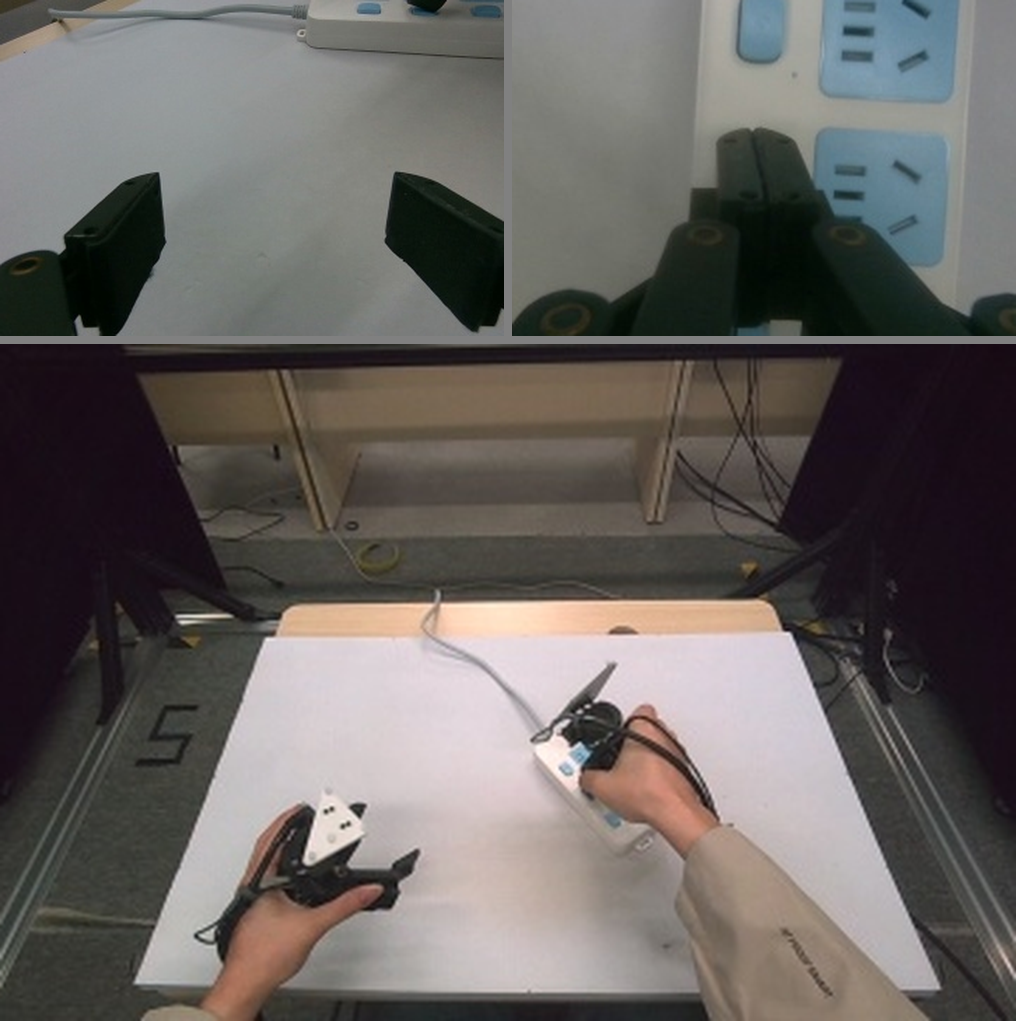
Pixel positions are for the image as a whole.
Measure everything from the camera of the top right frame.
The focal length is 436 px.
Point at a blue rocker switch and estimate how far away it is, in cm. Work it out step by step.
Location: (762, 24)
Edges: (740, 24), (785, 27)
Size in pixels = √((785 - 740)² + (27 - 24)²) = 45 px
Physical size ≈ 1.2 cm
Depth = focal length × physical size / size in pixels = 436 × 1.2 / 45 = 11.6 cm
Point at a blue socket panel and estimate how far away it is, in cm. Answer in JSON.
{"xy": [878, 196], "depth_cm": 11.1}
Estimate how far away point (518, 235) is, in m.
0.147
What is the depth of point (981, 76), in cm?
13.9
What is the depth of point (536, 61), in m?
0.145
